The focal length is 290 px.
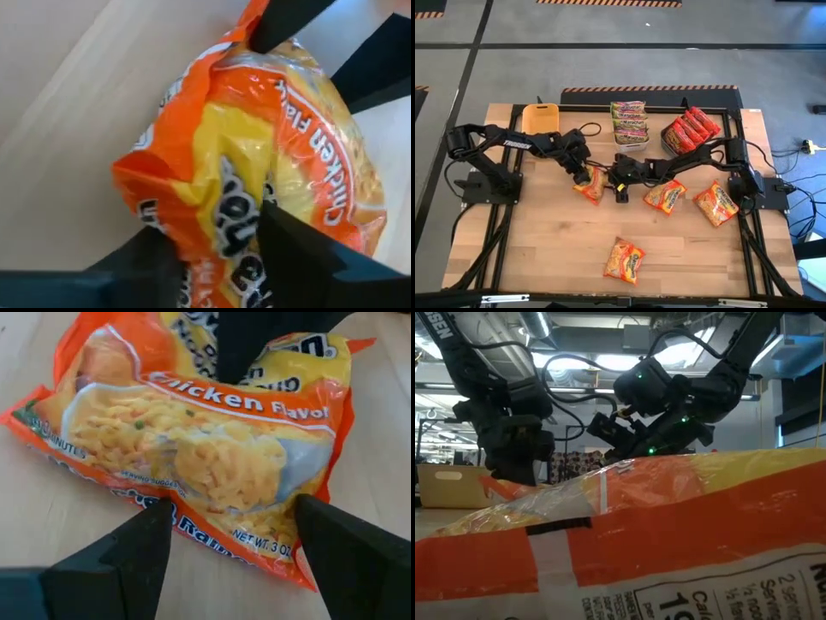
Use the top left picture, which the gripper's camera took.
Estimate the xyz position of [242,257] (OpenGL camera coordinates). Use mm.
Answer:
(11, -29, -83)

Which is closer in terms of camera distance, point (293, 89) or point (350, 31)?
point (293, 89)

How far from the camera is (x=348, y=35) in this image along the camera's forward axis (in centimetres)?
18.8

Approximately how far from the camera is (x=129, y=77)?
106mm

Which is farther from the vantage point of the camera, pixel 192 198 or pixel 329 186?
pixel 329 186

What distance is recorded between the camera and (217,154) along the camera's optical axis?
0.078 metres

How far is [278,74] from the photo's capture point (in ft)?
0.311

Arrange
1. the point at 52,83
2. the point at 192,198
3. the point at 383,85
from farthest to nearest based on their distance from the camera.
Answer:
the point at 383,85, the point at 52,83, the point at 192,198

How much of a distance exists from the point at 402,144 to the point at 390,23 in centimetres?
10.8

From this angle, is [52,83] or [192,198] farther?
[52,83]

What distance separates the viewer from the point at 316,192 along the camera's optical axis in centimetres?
10.0

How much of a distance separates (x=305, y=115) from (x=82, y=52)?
7.7cm

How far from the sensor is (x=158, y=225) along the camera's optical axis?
0.076 metres

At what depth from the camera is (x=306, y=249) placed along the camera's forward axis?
0.225 ft

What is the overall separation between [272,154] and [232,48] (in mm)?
38

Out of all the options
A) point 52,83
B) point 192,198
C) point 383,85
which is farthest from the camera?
point 383,85

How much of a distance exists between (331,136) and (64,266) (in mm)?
100

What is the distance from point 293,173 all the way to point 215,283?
0.138 feet

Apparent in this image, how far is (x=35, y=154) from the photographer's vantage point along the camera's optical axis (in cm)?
8.8

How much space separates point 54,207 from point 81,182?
0.037ft

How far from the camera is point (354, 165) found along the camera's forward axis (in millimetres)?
111

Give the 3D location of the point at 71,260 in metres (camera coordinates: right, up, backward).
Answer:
(-0.044, -0.035, -0.093)

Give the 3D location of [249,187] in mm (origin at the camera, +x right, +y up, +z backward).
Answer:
(12, -9, -81)
